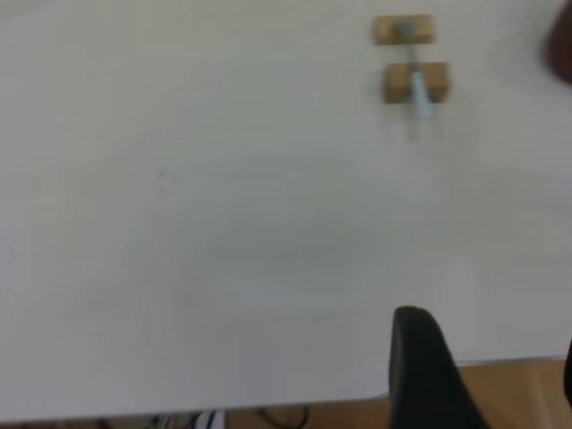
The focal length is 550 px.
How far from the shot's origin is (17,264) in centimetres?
52.5

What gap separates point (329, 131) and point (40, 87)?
0.327 m

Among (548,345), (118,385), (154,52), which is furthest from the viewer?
(154,52)

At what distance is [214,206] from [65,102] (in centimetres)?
21.6

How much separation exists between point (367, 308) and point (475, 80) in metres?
0.283

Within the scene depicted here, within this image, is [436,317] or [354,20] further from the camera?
[354,20]

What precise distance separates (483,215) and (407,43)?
8.80 inches

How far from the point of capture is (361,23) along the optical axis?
636 millimetres

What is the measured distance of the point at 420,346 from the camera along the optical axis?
4.14 inches

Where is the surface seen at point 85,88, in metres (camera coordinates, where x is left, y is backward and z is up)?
(0.230, -0.614, 0.147)

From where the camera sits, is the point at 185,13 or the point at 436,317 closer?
the point at 436,317

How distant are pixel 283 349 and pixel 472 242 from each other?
0.200 meters

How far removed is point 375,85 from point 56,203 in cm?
35.4

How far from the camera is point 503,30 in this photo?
0.620 m

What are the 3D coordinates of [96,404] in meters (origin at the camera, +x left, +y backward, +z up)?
(0.165, -0.466, -0.155)

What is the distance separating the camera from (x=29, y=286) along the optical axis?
20.27 inches

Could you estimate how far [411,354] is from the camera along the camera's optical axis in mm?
103

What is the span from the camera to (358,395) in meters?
0.459

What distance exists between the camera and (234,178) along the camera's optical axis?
55.5 cm

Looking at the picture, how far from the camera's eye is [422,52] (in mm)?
613

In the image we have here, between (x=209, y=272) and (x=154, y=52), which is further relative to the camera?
(x=154, y=52)

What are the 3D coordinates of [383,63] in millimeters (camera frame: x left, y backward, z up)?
(-102, -609, 174)

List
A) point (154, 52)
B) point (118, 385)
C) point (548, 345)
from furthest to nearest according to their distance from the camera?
point (154, 52) > point (118, 385) > point (548, 345)
